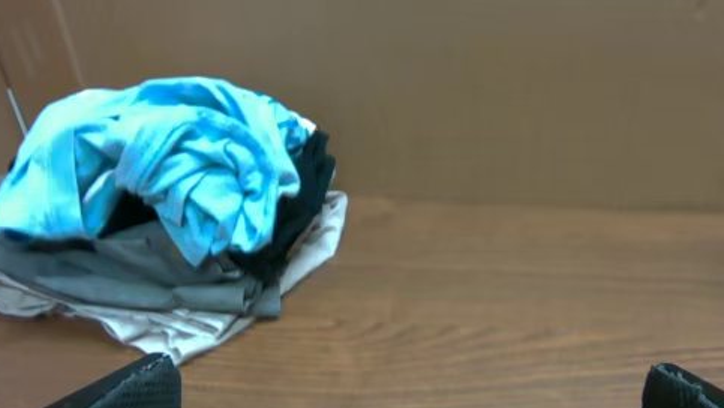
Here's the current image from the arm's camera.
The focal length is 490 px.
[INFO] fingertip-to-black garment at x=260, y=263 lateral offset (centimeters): left: 12.4
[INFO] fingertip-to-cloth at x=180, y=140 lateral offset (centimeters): left: 16.6
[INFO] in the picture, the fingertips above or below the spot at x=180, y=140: below
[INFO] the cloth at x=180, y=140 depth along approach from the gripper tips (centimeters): 26.1
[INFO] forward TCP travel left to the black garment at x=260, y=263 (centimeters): 26.4
